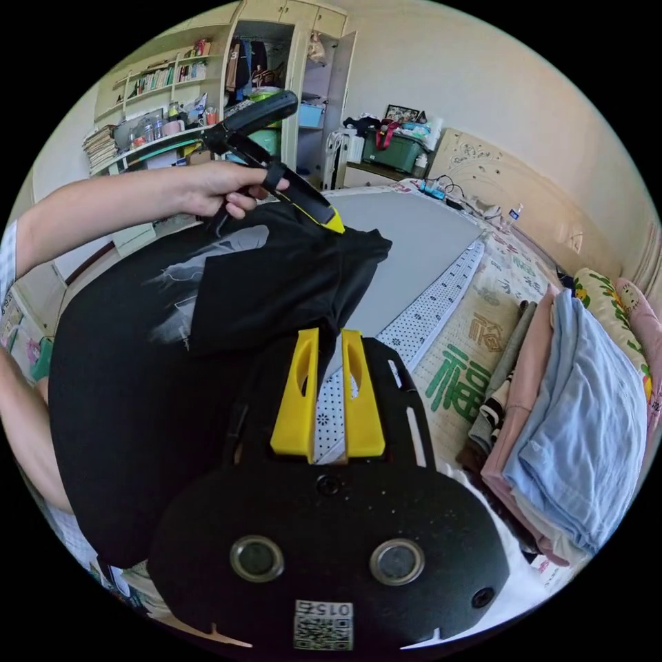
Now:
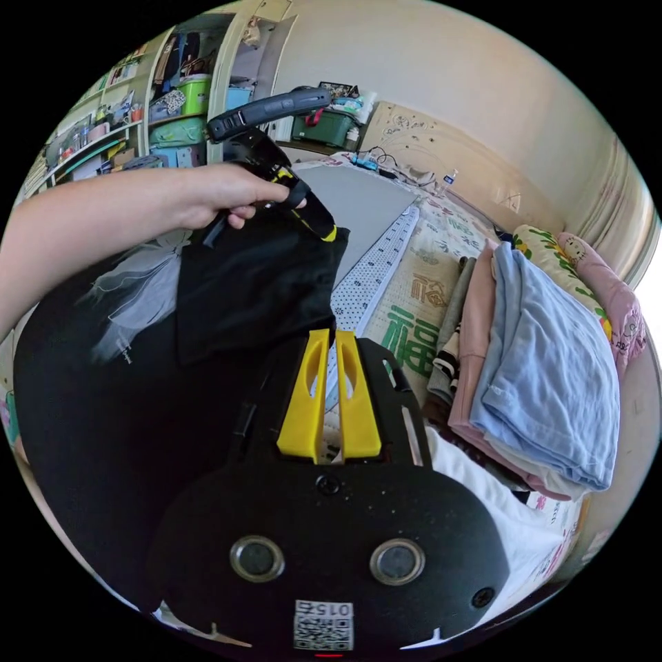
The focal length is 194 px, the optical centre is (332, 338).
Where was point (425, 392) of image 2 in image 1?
[465, 437]
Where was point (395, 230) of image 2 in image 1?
[460, 265]
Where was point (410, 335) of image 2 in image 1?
[462, 377]
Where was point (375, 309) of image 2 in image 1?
[431, 345]
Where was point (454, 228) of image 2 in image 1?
[517, 267]
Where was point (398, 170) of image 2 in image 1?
[465, 201]
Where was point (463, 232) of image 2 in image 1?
[526, 273]
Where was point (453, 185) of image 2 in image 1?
[518, 220]
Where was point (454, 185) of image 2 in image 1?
[519, 220]
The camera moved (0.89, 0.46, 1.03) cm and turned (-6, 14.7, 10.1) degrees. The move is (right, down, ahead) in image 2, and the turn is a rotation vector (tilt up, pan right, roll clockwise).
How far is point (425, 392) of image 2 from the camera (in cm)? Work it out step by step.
In image 1: (465, 437)
Lens distortion: too large to triangulate
Depth by eye ≈ 25.7 cm
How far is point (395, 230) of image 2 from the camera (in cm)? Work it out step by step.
In image 1: (460, 265)
Lens distortion: too large to triangulate
Depth by eye ≈ 50.9 cm
